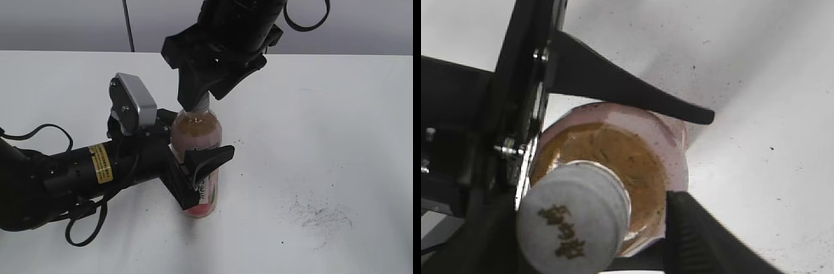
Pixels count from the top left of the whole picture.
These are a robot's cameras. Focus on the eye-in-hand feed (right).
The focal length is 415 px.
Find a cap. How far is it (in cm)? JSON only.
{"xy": [572, 220], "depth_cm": 11.2}
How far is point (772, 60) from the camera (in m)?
0.288
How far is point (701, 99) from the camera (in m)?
0.304
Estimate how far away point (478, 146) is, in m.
0.153
